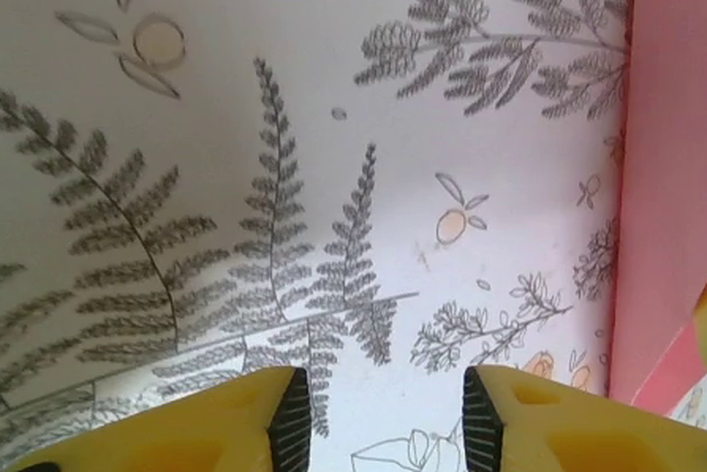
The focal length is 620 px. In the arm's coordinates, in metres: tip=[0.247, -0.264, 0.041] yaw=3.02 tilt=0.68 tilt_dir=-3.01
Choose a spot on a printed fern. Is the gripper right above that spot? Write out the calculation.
Printed fern: at (151, 296)
Going straight down, the gripper lands at: (292, 318)
Error right in the image ≈ -0.026 m
Error up in the image ≈ 0.013 m
Image right, in the arm's axes = (cos(yaw), sin(yaw)) = (cos(3.02), sin(3.02)) = (-0.993, 0.121)
Image up, in the arm's axes = (-sin(yaw), cos(yaw)) = (-0.121, -0.993)
Move = error right × image right + error up × image up = -0.026 × (-0.993, 0.121) + 0.013 × (-0.121, -0.993) = (0.024, -0.016) m
Target = tip + move = (0.247, -0.264) + (0.024, -0.016) = (0.271, -0.280) m
Length of the move = √(0.024² + (-0.016)²) = 0.029 m
Lined up (within 0.02 m)? 0.029 ≥ 0.02, so no
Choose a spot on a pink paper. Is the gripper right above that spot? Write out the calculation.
Pink paper: at (680, 59)
Going straight down, the gripper lands at: (292, 318)
Error right in the image ≈ 0.092 m
Error up in the image ≈ 0.041 m
Image right, in the arm's axes = (cos(yaw), sin(yaw)) = (cos(3.02), sin(3.02)) = (-0.993, 0.121)
Image up, in the arm's axes = (-sin(yaw), cos(yaw)) = (-0.121, -0.993)
Move = error right × image right + error up × image up = 0.092 × (-0.993, 0.121) + 0.041 × (-0.121, -0.993) = (-0.096, -0.030) m
Target = tip + move = (0.247, -0.264) + (-0.096, -0.030) = (0.151, -0.294) m
Length of the move = √((-0.096)² + (-0.030)²) = 0.101 m
Lined up (within 0.02 m)? 0.101 ≥ 0.02, so no
